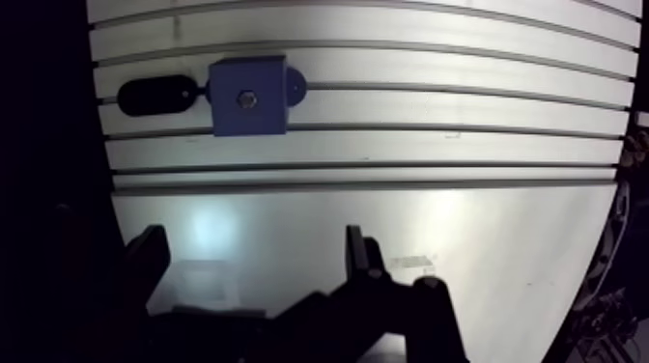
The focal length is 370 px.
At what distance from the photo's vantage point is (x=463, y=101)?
431 mm

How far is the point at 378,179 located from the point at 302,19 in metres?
0.22

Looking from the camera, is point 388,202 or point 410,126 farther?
point 388,202

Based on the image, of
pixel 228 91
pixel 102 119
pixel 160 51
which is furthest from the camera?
pixel 102 119

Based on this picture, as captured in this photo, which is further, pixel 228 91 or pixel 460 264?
pixel 460 264

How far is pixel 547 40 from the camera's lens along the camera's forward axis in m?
0.39

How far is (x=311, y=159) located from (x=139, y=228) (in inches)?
10.28

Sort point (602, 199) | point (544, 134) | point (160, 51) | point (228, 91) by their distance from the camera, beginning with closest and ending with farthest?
point (228, 91) < point (160, 51) < point (544, 134) < point (602, 199)

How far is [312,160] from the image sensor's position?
459 millimetres

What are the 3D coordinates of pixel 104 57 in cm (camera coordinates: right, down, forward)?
(-27.0, -16.8, 38.4)

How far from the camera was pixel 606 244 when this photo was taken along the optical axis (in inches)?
20.69

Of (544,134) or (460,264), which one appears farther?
(460,264)

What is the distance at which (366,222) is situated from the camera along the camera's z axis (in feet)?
1.61

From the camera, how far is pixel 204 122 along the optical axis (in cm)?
43.0

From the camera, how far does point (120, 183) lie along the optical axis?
1.507 feet

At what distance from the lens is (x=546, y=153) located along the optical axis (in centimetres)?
46.6

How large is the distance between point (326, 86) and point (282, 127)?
0.10 m

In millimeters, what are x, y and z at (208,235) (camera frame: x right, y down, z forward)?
(-153, 59, 486)

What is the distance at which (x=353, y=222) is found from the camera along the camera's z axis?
1.602 ft

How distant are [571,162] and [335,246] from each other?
386 millimetres

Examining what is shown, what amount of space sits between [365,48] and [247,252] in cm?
30.7

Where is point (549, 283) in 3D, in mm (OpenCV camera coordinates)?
(413, 166, 562)

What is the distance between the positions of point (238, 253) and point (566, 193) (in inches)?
19.82
